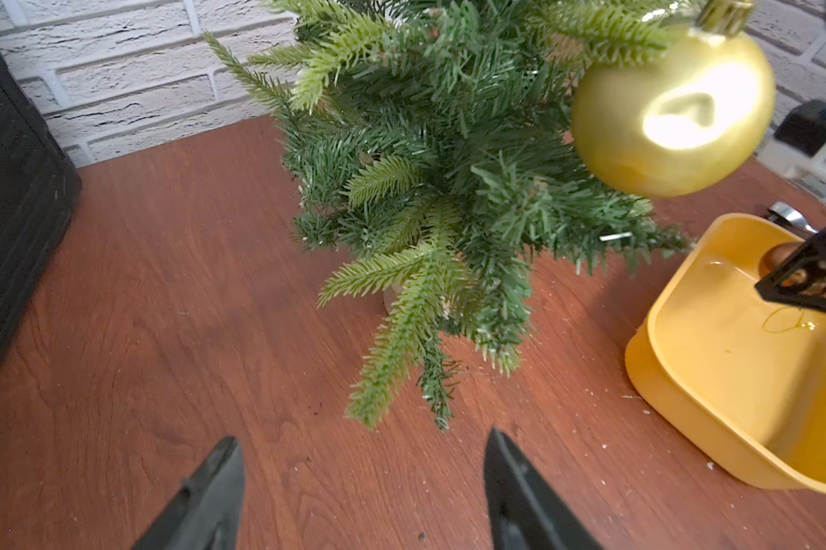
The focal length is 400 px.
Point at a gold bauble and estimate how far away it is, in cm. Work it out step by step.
Location: (673, 118)
Endpoints: (649, 62), (712, 183)
Size in the image = √((712 − 649)² + (183 − 62)²) = 136 px
Actual size ≈ 4.1 cm
Depth = focal length × actual size ÷ size in the image = 400 × 4.1 ÷ 136 = 12.1 cm
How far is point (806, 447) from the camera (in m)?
0.337
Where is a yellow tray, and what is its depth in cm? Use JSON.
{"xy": [775, 384], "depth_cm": 37.8}
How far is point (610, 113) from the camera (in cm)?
13.0
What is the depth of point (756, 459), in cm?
30.0
